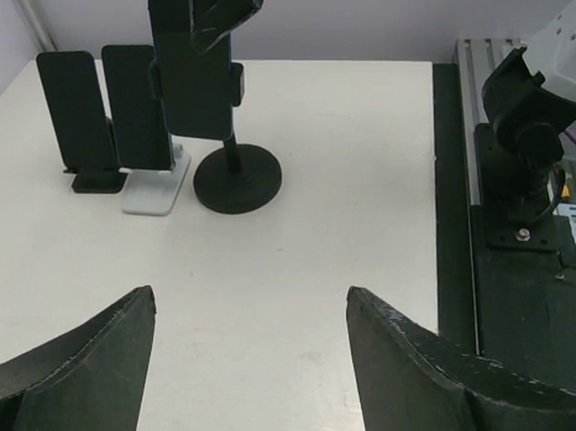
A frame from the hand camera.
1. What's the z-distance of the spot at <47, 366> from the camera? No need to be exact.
approximately 8cm
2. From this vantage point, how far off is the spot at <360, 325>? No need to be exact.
approximately 13cm
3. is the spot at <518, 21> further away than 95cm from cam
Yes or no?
no
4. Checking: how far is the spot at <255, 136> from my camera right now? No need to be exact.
approximately 68cm
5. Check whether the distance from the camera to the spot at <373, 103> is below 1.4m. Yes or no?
yes
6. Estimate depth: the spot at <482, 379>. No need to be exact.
approximately 8cm
